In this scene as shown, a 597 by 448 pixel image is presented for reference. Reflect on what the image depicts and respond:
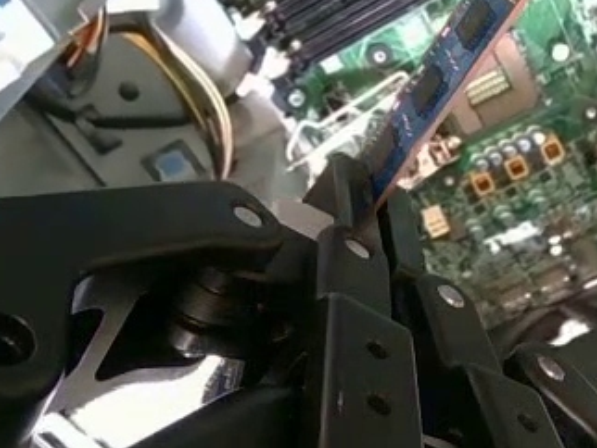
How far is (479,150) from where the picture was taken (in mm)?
357

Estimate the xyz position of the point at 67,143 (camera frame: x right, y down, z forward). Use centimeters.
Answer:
(-11.6, -4.1, 37.5)

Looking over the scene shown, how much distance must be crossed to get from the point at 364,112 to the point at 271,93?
0.05 meters

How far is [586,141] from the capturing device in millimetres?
353

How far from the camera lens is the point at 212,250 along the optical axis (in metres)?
0.10

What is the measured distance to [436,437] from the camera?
3.80 inches

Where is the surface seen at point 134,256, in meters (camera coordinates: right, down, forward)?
(-0.020, 0.004, 0.092)

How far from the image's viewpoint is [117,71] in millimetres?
352

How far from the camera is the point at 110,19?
0.32m

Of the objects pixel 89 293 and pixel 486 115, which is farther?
pixel 486 115

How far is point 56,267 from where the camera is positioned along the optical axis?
82mm

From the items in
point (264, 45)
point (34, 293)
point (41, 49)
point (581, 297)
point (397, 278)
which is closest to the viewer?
point (34, 293)

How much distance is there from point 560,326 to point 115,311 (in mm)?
278

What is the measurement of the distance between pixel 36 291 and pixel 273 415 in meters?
0.03

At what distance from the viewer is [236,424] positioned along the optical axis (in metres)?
0.08

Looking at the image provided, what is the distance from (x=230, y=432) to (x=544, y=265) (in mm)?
346

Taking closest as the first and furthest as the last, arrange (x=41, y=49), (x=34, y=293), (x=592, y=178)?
(x=34, y=293) < (x=41, y=49) < (x=592, y=178)

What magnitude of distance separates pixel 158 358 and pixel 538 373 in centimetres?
5.7

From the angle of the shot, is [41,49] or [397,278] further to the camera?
[41,49]

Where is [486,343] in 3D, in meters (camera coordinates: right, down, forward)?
(0.030, 0.019, 0.114)

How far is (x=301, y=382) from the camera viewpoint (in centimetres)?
9.0

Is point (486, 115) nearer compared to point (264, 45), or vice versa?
point (264, 45)

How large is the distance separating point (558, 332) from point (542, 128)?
0.10 meters
